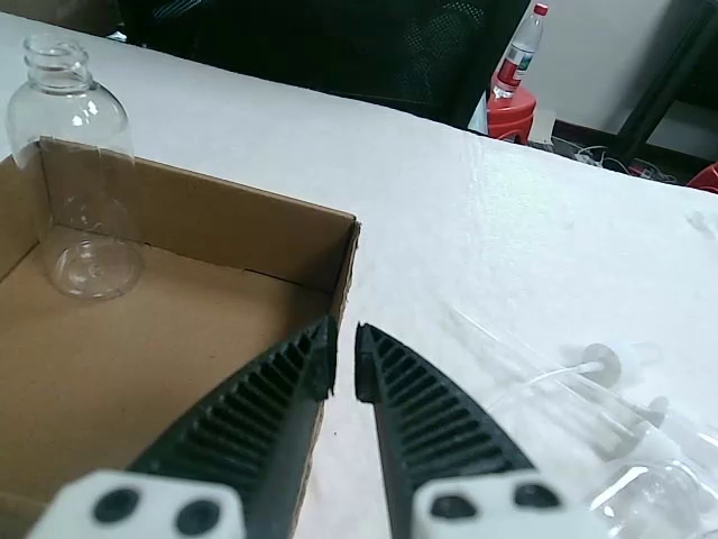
box wall pixel: 224,219
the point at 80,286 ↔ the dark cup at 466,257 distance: No dark cup in view.
3D distance between the point at 318,120 and the point at 577,130: 144 cm.
lens-to-bottle at 73,170 distance: 20 cm.
3D distance between the point at 536,316 and the point at 230,98: 30 cm.
